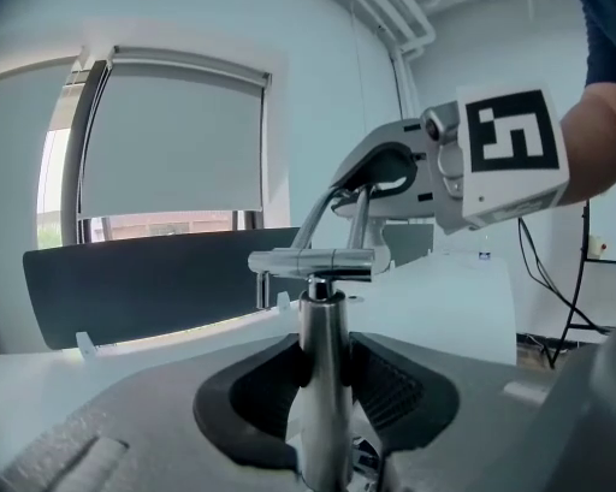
- Between the short crossbar and point (183, 209), which is nearer the lens? If something is missing from the image, reply "N/A".
- the short crossbar
- More than 71 cm between the camera and point (418, 301)? Yes or no?
- no
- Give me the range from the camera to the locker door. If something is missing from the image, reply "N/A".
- N/A
- Point (444, 181) — depth?
- 10.6 cm
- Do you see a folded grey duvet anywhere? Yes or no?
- no
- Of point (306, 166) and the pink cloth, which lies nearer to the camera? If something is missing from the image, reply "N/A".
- N/A
